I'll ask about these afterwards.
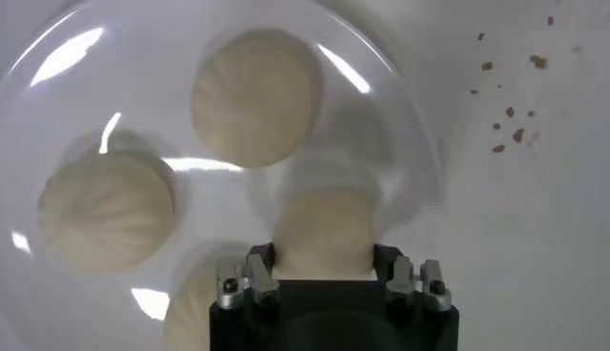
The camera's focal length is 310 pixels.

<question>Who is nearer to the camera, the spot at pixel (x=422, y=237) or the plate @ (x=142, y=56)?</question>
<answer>The plate @ (x=142, y=56).</answer>
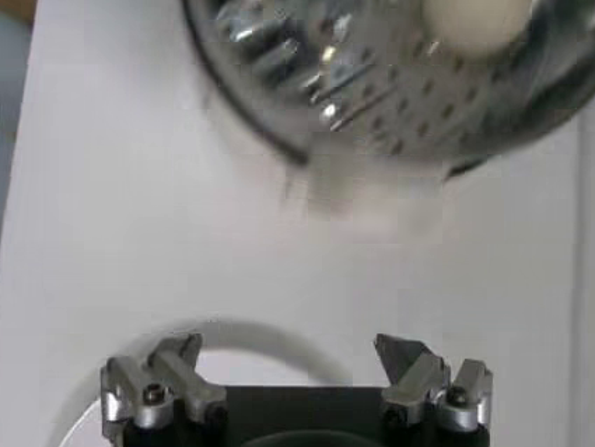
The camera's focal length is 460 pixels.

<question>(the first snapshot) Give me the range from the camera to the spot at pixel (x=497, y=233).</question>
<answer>26.3 cm.</answer>
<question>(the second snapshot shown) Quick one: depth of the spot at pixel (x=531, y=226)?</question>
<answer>51.7 cm.</answer>
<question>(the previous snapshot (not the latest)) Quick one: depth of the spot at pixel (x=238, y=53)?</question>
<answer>19.6 cm.</answer>
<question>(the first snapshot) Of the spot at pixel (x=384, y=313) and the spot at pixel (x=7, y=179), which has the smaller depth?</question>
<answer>The spot at pixel (x=384, y=313).</answer>
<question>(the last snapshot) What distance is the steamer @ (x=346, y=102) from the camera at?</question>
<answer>33.3 cm.</answer>
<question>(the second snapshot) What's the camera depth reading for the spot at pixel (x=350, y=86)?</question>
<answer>33.5 cm.</answer>
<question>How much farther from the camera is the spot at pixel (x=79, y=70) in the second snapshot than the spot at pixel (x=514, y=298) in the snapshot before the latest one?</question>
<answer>16.3 cm.</answer>
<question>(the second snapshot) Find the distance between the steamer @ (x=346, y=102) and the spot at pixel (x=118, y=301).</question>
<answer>27.6 cm.</answer>
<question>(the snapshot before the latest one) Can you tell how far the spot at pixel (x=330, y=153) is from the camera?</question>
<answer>23.3 cm.</answer>
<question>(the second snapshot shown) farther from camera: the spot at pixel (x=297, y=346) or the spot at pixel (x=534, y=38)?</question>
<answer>The spot at pixel (x=297, y=346).</answer>
